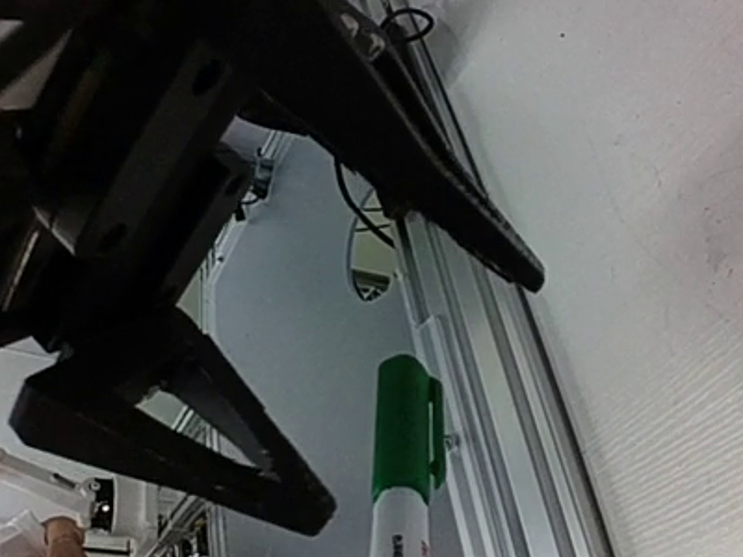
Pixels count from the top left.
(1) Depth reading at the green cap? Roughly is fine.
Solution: Approximately 0.13m.
